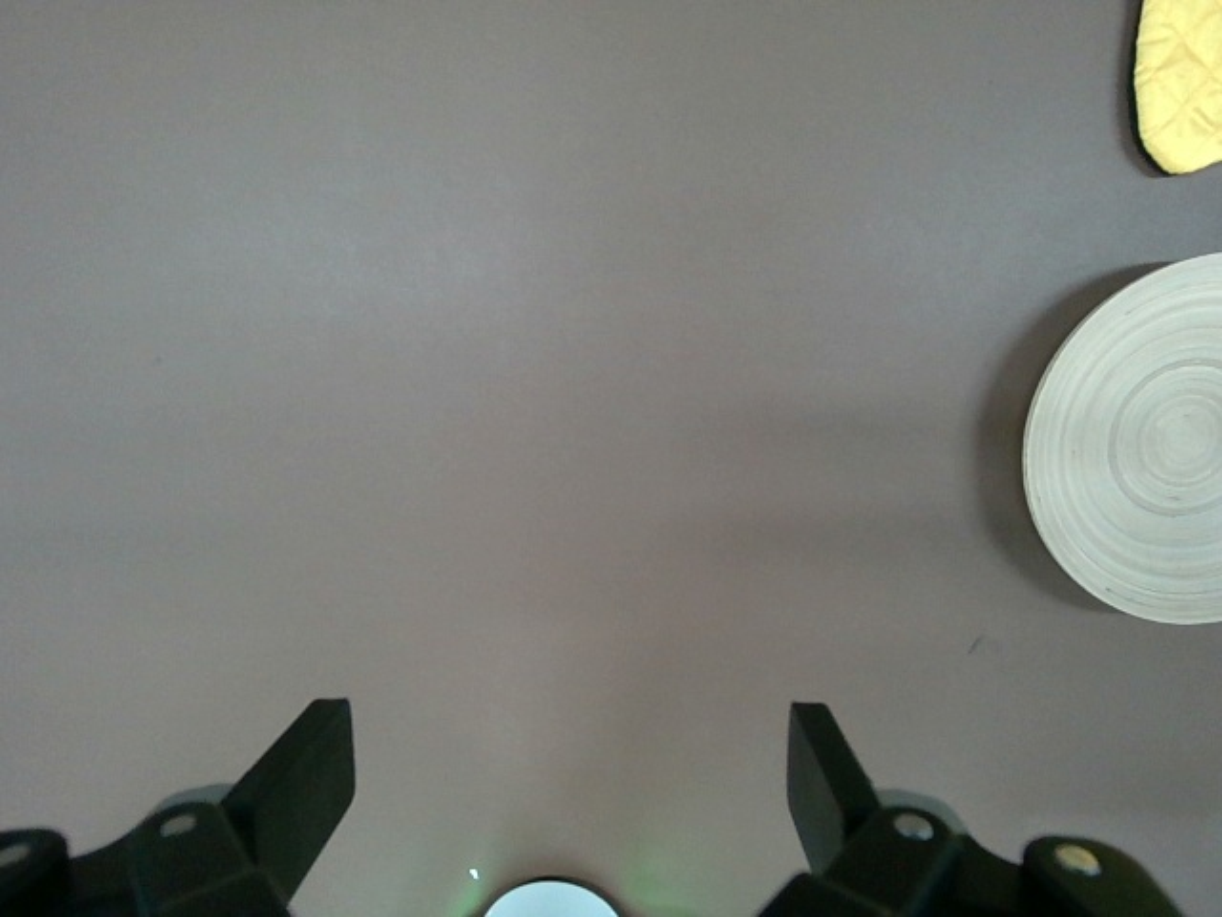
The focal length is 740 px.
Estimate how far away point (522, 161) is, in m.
0.586
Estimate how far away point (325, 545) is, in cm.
64.9
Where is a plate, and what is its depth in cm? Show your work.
Pixel: (1121, 440)
Edge pixels: (1122, 289), (1122, 610)
Span in pixels = 610 - 289 = 321 px
Physical span ≈ 26.4 cm
Distance from the camera = focal length * physical span / span in pixels = 740 * 26.4 / 321 = 60.9 cm
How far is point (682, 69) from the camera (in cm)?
57.2
